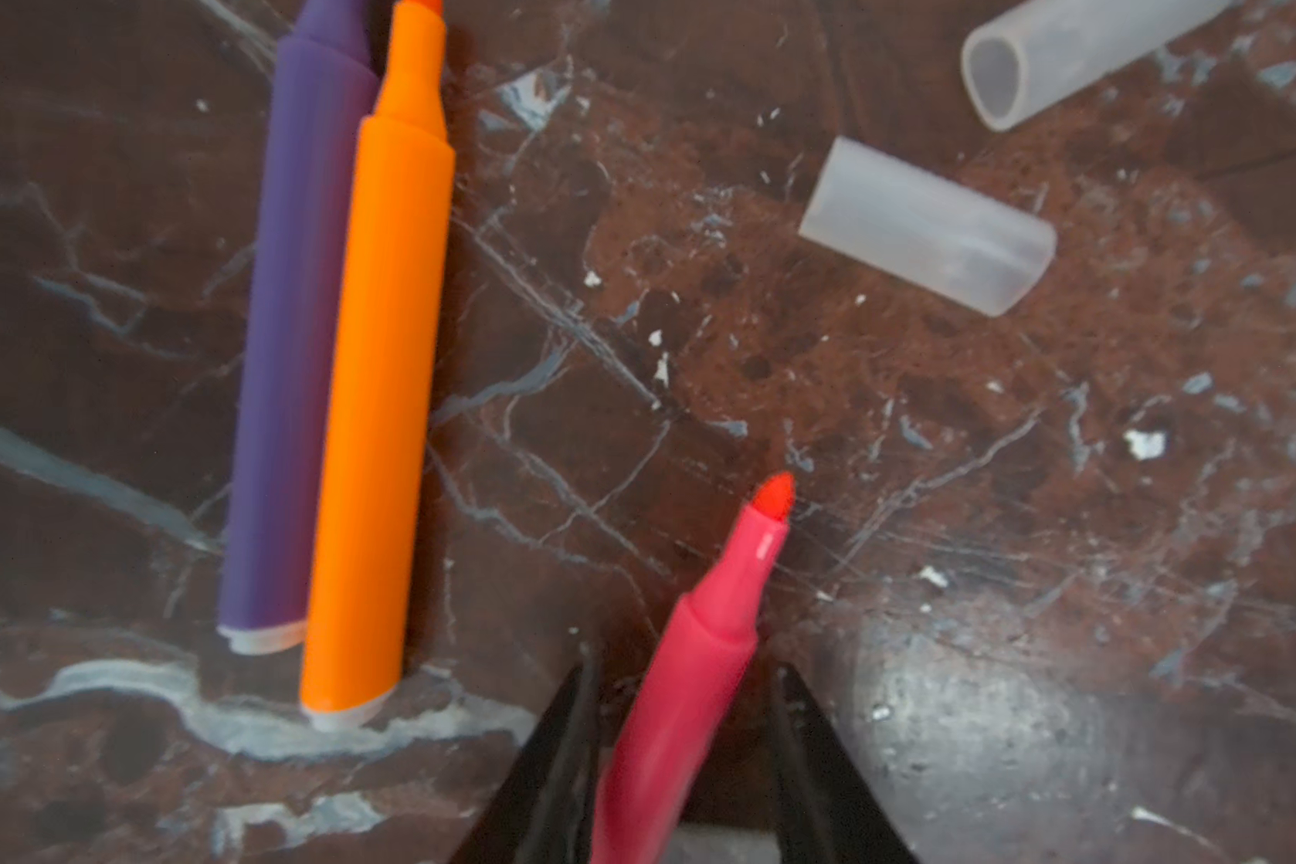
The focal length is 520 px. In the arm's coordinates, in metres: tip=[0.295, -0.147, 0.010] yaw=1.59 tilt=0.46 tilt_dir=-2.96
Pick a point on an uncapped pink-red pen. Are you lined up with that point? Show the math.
Uncapped pink-red pen: at (697, 660)
Where the gripper would land: (678, 699)
Error right in the picture ≈ 0.004 m
Error up in the picture ≈ 0.012 m
Picture right, in the arm's axes = (cos(yaw), sin(yaw)) = (cos(1.59), sin(1.59)) = (-0.019, 1.000)
Picture up, in the arm's axes = (-sin(yaw), cos(yaw)) = (-1.000, -0.019)
Move = error right × picture right + error up × picture up = 0.004 × (-0.019, 1.000) + 0.012 × (-1.000, -0.019) = (-0.012, 0.004) m
Target = tip + move = (0.295, -0.147) + (-0.012, 0.004) = (0.283, -0.143) m
Length of the move = √((-0.012)² + 0.004²) = 0.013 m
Lined up (within 0.02 m)? 0.013 < 0.02, so yes
